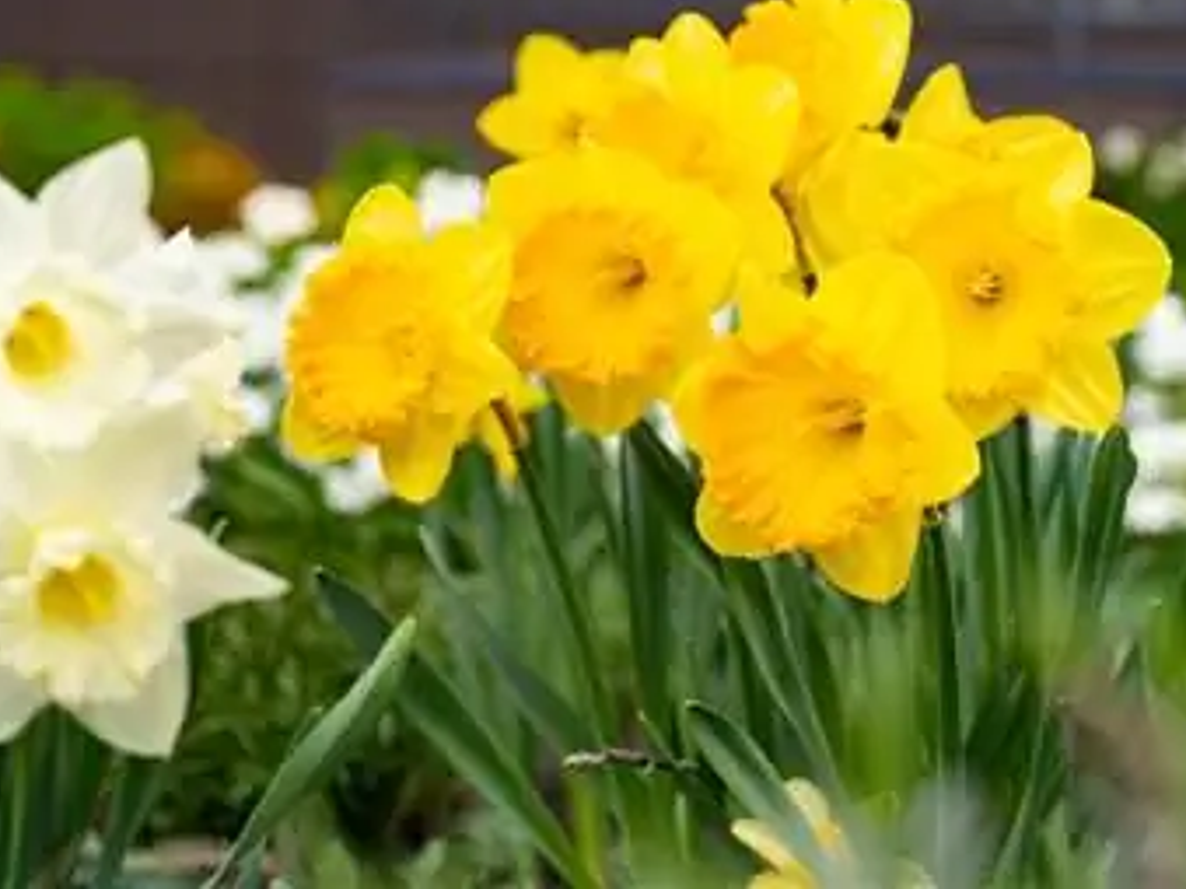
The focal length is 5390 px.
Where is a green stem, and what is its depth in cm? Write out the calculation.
Pixel: (565, 586)
Endpoints: (502, 404), (603, 740)
Apparent size = sqrt((603 - 502)**2 + (740 - 404)**2) = 351 px
Actual size ~ 10.2 cm
Depth = focal length * actual size / apparent size = 5390 * 10.2 / 351 = 156.6 cm
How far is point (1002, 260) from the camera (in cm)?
137.1
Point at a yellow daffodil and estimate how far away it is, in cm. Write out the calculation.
Pixel: (830, 425)
Endpoints: (820, 568), (858, 257)
Apparent size = sqrt((858 - 820)**2 + (568 - 257)**2) = 313 px
Actual size ~ 7.8 cm
Depth = focal length * actual size / apparent size = 5390 * 7.8 / 313 = 134.3 cm
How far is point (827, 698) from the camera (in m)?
1.443
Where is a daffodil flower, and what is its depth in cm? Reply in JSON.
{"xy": [26, 309], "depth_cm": 128.5}
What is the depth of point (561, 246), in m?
1.409
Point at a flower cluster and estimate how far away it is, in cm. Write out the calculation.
Pixel: (760, 239)
Endpoints: (299, 302), (1166, 253)
Apparent size = sqrt((1166 - 299)**2 + (302 - 253)**2) = 868 px
Actual size ~ 22.6 cm
Depth = focal length * actual size / apparent size = 5390 * 22.6 / 868 = 140.3 cm
